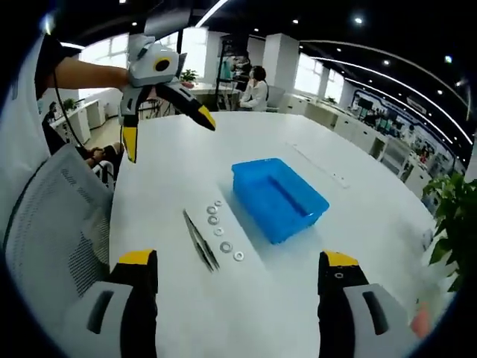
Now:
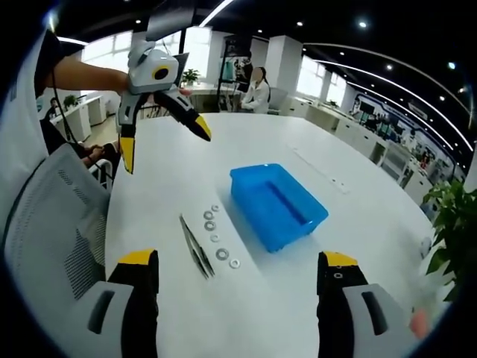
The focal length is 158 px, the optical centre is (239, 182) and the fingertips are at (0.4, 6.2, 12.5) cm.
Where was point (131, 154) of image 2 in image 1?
[134, 142]
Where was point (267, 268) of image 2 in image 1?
[271, 259]
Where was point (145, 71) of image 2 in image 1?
[146, 64]
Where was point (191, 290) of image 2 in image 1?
[195, 284]
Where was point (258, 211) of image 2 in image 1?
[260, 205]
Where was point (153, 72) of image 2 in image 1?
[154, 64]
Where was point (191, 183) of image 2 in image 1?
[194, 179]
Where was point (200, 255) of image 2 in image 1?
[205, 249]
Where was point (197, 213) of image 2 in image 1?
[200, 208]
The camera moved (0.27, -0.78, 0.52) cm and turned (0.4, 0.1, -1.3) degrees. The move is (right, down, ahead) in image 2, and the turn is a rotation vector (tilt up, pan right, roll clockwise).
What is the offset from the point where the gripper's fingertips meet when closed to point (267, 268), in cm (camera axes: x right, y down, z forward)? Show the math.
Same point in image 1: (271, 259)
Lens distortion: too large to triangulate
Depth ≈ 20.8 cm
Right of the camera ≈ 4.2 cm
Down from the camera ≈ 12.7 cm
Offset = (right, down, depth) - fingertips = (4.2, 12.7, 20.8) - (0.4, 6.2, 12.5) = (3.8, 6.5, 8.3) cm
Between the fingers? no
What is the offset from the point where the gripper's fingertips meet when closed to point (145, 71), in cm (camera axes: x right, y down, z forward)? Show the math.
Same point in image 1: (146, 64)
Lens distortion: too large to triangulate
Depth ≈ 15.5 cm
Right of the camera ≈ -13.6 cm
Down from the camera ≈ -16.0 cm
Offset = (right, down, depth) - fingertips = (-13.6, -16.0, 15.5) - (0.4, 6.2, 12.5) = (-14.0, -22.2, 3.0) cm
Between the fingers? no
